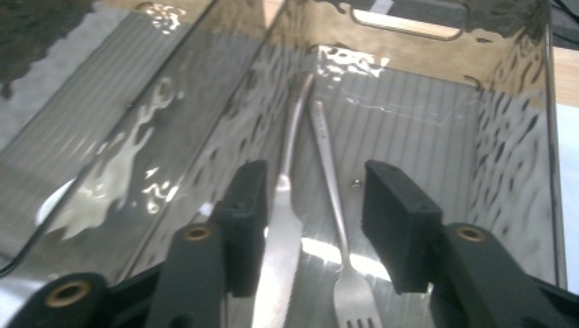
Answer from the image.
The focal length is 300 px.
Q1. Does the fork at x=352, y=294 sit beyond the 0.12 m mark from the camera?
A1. yes

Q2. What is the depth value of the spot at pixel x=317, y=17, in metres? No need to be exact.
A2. 0.25 m

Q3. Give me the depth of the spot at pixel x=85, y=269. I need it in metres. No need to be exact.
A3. 0.15 m

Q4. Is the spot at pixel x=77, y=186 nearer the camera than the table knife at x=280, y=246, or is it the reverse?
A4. the spot at pixel x=77, y=186

